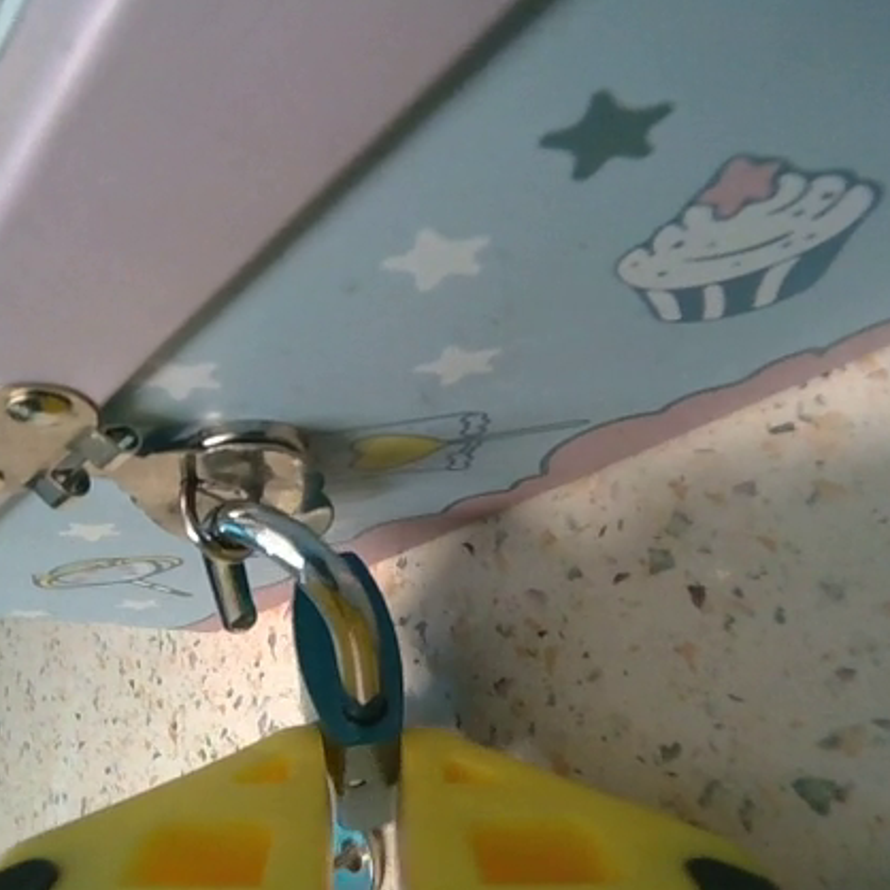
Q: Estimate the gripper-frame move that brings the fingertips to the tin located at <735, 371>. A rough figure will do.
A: 0.03 metres to the right, then 0.05 metres up, then 0.01 metres forward
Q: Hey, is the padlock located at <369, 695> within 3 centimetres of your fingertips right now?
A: yes
